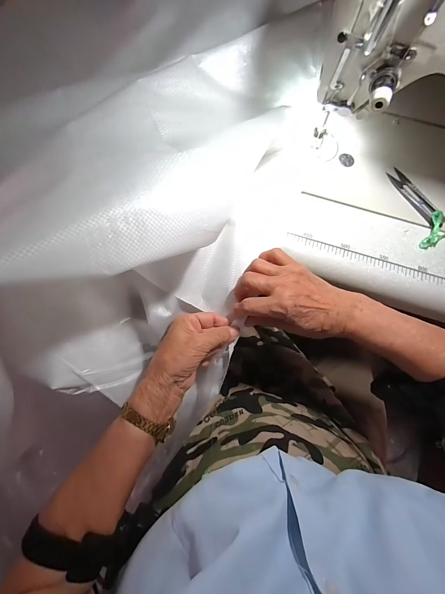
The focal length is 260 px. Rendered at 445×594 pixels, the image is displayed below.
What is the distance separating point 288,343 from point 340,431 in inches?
6.04

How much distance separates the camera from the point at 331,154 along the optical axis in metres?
0.378

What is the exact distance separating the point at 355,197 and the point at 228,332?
253mm

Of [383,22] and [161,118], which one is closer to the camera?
[383,22]

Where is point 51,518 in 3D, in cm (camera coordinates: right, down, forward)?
(-15.2, 19.6, 23.0)

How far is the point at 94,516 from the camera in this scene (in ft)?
0.763

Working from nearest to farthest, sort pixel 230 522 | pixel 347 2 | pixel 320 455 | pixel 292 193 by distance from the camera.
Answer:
1. pixel 230 522
2. pixel 347 2
3. pixel 320 455
4. pixel 292 193

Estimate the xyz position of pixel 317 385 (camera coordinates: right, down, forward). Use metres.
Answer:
(0.155, 0.145, 0.421)

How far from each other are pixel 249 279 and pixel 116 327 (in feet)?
0.535

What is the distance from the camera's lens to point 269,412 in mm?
353

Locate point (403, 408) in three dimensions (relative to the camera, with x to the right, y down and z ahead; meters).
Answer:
(0.216, 0.134, 0.306)

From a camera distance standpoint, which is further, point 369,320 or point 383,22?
point 369,320

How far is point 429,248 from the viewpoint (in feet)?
1.093

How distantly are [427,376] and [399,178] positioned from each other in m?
0.268

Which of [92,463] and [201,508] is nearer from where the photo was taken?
[201,508]

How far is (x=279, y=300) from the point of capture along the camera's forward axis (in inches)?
10.95

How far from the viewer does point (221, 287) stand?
33.8cm

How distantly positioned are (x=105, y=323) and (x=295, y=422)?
273 millimetres

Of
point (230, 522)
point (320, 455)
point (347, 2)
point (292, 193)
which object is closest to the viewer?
point (230, 522)

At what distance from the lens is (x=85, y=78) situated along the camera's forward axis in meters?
0.359

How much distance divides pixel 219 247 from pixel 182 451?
0.899 feet

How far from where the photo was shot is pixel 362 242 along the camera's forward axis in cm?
33.7

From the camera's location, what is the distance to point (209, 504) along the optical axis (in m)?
0.210
